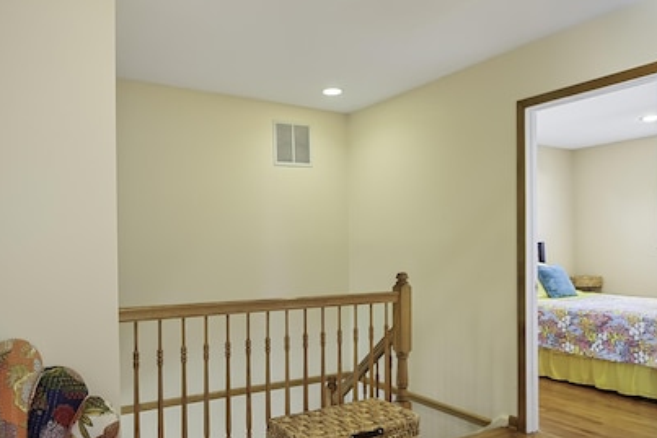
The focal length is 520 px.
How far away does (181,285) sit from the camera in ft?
13.7

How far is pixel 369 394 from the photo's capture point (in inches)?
151

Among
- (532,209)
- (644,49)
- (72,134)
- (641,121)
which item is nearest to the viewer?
(72,134)

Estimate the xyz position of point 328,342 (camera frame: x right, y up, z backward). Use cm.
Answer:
(-1, -114, -472)

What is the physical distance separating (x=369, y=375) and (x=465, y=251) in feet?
3.84

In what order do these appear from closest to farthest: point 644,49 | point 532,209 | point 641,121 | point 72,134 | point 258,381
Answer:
point 72,134 → point 644,49 → point 532,209 → point 258,381 → point 641,121

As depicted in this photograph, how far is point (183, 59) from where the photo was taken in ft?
11.6

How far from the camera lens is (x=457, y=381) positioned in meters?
3.97

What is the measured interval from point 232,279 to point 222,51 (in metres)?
1.91

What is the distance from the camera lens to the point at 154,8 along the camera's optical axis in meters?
2.79

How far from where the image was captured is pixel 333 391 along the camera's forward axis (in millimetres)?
3938

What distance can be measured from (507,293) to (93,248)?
268 centimetres

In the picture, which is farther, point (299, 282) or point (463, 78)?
point (299, 282)

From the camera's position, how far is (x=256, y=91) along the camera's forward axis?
14.4ft

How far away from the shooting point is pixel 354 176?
16.8 ft

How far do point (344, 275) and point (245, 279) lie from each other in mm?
1101

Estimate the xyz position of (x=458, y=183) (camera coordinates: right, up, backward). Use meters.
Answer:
(0.96, 0.26, -4.01)

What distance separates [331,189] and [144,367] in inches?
93.9

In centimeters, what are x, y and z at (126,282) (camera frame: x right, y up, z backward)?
(-157, -50, -390)

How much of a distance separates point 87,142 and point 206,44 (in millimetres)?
1530

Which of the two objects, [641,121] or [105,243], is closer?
[105,243]

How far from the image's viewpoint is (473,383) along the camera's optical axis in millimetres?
3835

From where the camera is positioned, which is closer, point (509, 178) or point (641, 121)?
point (509, 178)
